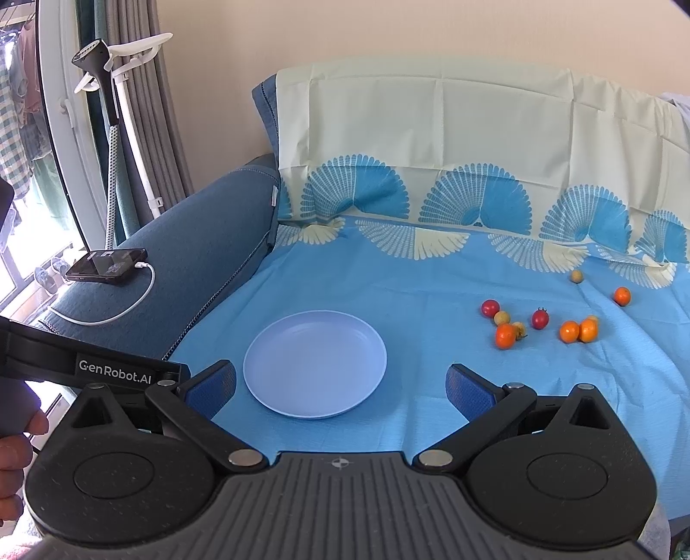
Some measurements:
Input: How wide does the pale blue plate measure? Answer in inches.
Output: 7.5in
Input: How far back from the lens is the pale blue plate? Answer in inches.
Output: 17.0in
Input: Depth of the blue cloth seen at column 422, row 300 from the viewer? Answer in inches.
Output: 20.8in
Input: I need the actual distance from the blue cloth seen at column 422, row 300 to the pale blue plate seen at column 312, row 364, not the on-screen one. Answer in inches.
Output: 8.5in
